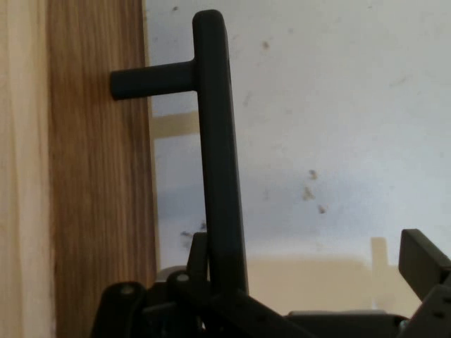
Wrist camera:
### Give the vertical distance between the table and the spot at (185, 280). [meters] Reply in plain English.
Its height is 0.12 m.

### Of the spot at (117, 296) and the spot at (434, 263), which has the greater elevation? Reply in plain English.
The spot at (117, 296) is higher.

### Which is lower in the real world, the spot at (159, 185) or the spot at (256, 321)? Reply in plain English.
It's the spot at (159, 185).

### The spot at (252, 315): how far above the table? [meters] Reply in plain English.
Its height is 0.14 m.

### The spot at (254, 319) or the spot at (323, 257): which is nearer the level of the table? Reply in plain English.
The spot at (323, 257) is lower.

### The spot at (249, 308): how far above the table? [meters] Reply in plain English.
It's 0.14 m up.

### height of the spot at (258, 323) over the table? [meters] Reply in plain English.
Its height is 0.14 m.

